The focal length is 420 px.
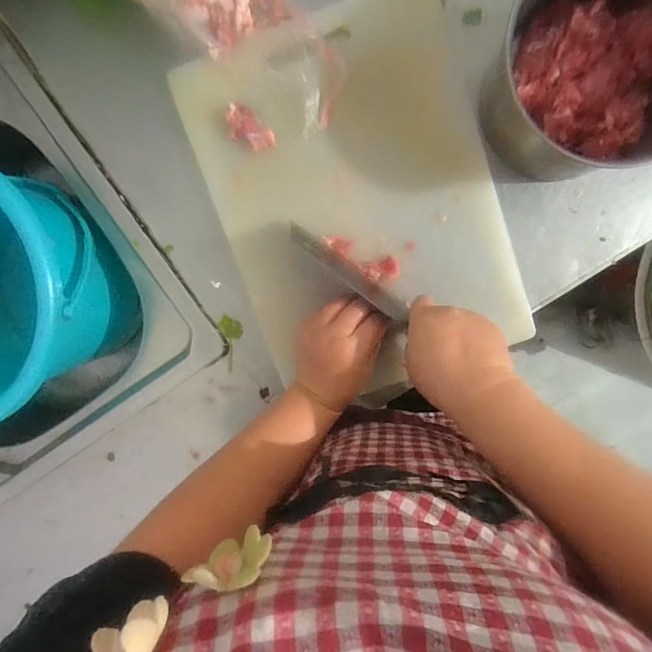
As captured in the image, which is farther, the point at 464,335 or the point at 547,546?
the point at 464,335

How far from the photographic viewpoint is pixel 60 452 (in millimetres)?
508

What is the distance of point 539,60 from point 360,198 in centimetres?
20.7

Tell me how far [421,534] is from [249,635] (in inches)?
3.96

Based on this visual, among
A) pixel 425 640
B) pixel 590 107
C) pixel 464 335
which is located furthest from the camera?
pixel 590 107

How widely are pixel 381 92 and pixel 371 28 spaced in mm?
61

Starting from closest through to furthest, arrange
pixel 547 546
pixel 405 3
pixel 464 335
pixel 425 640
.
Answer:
pixel 425 640, pixel 547 546, pixel 464 335, pixel 405 3

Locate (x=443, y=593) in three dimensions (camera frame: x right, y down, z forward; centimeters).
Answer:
(4.5, 10.2, 15.5)

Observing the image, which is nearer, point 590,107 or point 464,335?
point 464,335

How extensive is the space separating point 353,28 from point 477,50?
126mm

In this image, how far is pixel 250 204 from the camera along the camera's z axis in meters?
0.446

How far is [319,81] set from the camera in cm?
41.7

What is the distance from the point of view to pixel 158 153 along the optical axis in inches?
18.19

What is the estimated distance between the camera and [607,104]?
1.232ft

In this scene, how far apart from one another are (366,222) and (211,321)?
0.203 meters

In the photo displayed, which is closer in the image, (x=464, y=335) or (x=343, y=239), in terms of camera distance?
(x=464, y=335)

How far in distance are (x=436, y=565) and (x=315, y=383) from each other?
237 mm

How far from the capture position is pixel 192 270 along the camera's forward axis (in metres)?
0.471

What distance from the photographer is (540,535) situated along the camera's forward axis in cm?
25.9

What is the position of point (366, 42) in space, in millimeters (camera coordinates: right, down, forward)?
(41, -280, 419)

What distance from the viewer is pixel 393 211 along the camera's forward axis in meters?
0.433

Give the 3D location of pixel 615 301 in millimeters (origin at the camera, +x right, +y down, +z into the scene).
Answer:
(465, -39, 653)

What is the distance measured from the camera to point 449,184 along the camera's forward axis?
16.61 inches
